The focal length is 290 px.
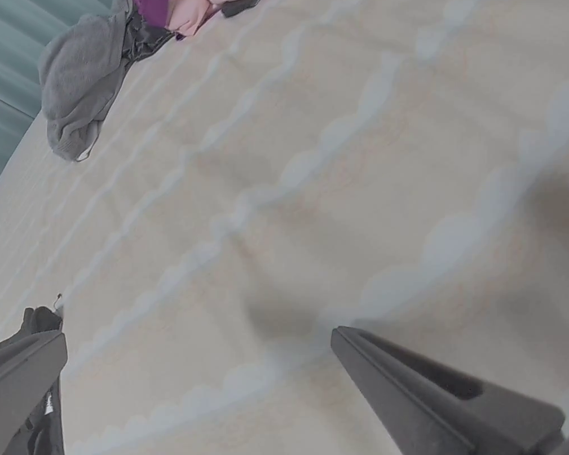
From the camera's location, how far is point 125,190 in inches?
9.55

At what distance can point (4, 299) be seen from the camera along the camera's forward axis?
0.352 m

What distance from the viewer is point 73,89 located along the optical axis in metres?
0.316

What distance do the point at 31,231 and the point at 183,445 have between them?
455 mm

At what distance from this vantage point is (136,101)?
11.94 inches

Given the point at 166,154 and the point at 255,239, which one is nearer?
the point at 255,239

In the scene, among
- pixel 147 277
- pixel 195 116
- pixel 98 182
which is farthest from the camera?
pixel 98 182

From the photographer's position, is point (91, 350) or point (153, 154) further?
point (153, 154)

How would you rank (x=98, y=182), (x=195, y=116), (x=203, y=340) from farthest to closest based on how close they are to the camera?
(x=98, y=182) > (x=195, y=116) > (x=203, y=340)

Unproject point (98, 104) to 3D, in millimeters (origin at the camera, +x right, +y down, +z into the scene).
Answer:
(-269, -183, 349)

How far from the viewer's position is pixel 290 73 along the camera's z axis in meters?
0.182

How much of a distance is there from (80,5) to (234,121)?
150.2cm

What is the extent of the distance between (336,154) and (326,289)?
6.5 cm

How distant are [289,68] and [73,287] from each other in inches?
10.90

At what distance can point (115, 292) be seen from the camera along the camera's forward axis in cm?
20.2

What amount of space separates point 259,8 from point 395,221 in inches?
9.16

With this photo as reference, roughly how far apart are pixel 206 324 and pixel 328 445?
84 millimetres

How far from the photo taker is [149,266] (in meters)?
0.191

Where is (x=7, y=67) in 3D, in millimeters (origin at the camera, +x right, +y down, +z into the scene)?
(-1374, -823, 905)

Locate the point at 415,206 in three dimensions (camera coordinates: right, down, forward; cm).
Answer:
(5.4, -0.8, 12.1)

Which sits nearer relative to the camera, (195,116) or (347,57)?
(347,57)

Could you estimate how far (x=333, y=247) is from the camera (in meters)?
0.133

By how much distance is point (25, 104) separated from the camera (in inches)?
43.30
